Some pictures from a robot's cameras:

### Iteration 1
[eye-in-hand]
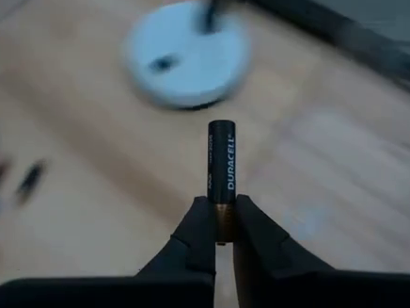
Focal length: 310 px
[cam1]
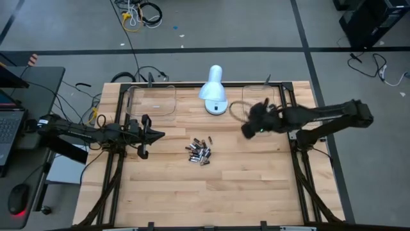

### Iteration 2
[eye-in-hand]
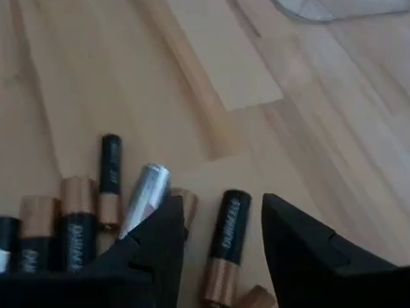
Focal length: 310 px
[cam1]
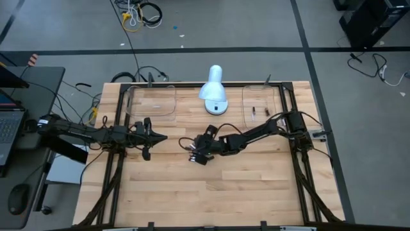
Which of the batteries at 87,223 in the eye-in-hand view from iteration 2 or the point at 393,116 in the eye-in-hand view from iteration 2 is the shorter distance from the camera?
batteries at 87,223 in the eye-in-hand view from iteration 2
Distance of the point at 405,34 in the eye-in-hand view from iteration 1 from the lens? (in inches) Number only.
13.6

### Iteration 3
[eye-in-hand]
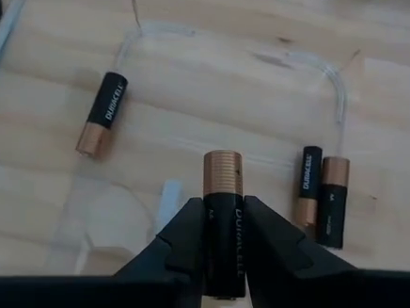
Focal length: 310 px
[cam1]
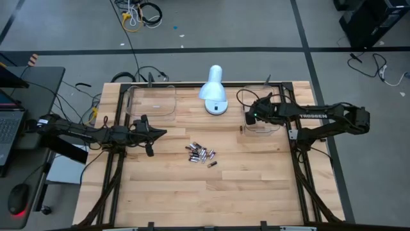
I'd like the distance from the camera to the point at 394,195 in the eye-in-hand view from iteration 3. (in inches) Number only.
7.1
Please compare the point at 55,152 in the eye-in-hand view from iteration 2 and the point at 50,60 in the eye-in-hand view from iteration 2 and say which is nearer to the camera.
point at 55,152 in the eye-in-hand view from iteration 2
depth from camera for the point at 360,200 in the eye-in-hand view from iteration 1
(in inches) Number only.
11.6
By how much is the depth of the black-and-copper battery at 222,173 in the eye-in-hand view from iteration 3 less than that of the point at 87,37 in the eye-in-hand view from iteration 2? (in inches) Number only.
2.9
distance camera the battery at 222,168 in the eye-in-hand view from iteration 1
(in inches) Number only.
4.2
